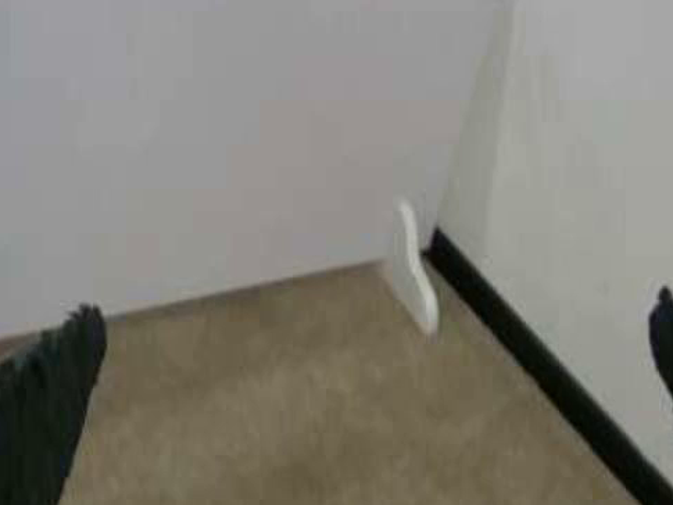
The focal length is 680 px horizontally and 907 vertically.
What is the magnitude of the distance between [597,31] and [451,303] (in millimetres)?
417

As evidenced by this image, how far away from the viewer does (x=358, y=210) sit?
1.116 meters

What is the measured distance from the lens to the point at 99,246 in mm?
876

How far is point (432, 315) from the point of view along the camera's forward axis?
3.746ft

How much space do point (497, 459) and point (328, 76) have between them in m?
0.483

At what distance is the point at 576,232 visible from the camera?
3.417ft

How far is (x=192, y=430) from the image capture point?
870 millimetres

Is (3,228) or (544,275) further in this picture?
(544,275)

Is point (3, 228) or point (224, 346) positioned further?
point (224, 346)

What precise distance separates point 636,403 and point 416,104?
0.473 metres

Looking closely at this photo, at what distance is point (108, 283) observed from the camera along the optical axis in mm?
908

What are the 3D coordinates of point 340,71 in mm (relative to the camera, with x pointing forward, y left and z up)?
(964, -6, 187)

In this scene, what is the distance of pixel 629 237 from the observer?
976 mm

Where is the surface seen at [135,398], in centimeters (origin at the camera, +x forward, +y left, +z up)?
(87.8, 26.3, -14.4)

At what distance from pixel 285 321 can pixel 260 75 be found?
0.997 ft

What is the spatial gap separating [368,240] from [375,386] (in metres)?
0.217

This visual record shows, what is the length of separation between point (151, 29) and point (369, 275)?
542 mm

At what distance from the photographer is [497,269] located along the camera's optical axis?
117.5cm

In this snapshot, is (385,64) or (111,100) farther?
(385,64)

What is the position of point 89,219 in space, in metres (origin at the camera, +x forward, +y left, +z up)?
(0.850, 0.308, 0.030)

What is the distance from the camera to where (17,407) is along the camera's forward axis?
0.295ft
